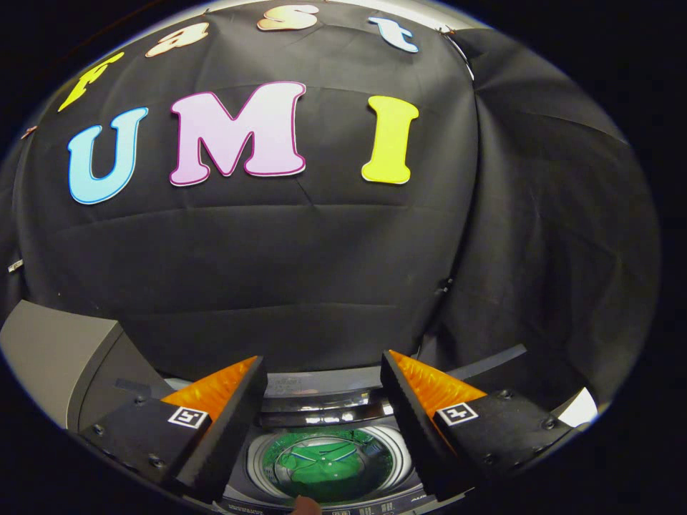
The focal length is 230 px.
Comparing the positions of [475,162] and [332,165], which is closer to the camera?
[332,165]

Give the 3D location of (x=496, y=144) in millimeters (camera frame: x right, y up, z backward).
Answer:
(538, 451, -590)

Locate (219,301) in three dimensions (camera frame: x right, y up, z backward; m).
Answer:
(-0.344, -0.139, -0.578)

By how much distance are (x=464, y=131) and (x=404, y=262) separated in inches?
21.67

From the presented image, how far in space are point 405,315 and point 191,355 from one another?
77.3 cm

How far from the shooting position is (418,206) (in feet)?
2.143

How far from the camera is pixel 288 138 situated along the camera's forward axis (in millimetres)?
481

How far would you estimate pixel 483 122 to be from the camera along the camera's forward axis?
0.583 meters

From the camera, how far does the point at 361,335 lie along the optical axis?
77.4 cm

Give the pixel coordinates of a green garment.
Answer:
[323, 461]

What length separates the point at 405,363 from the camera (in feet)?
0.430

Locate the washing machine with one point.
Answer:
[327,493]

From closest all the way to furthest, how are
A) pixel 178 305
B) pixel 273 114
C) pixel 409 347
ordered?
pixel 273 114, pixel 178 305, pixel 409 347

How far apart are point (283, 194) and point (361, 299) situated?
42.0 centimetres

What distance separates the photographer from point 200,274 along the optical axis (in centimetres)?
53.6

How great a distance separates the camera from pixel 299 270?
2.028ft

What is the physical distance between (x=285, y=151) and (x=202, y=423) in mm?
574

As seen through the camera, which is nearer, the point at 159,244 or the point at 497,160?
the point at 159,244

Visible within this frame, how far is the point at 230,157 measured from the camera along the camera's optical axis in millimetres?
456
